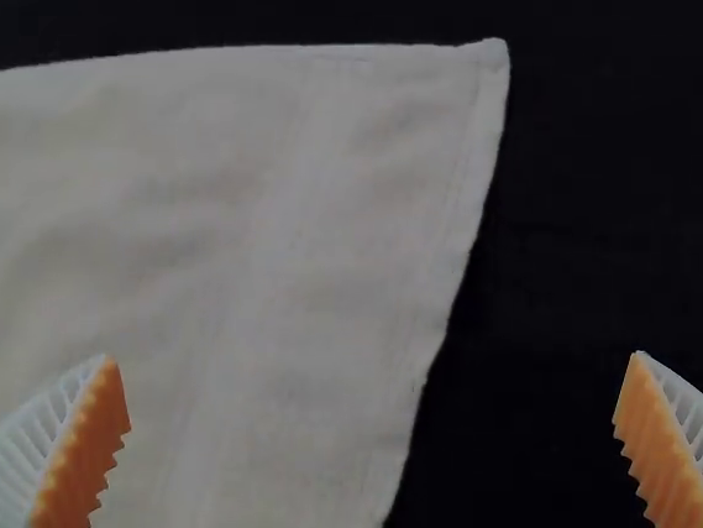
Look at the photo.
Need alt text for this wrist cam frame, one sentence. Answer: A white cloth lies on a black surface between two orange-and-white gripper fingers.
Tell me the distance between the point at x=617, y=245 and the towel at pixel x=319, y=267. In m, please. Answer: around 0.111 meters
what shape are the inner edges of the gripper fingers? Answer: Jagged, like saw teeth
depth of the towel at pixel x=319, y=267
In m, please. Answer: around 0.258 meters
How do the point at x=287, y=57 and the point at x=617, y=245 compare, which is closer to the camera? Answer: the point at x=617, y=245
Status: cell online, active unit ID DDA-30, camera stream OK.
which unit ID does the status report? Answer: The active unit ID is DDA-30.
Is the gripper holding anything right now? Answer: No, the jaws are open.
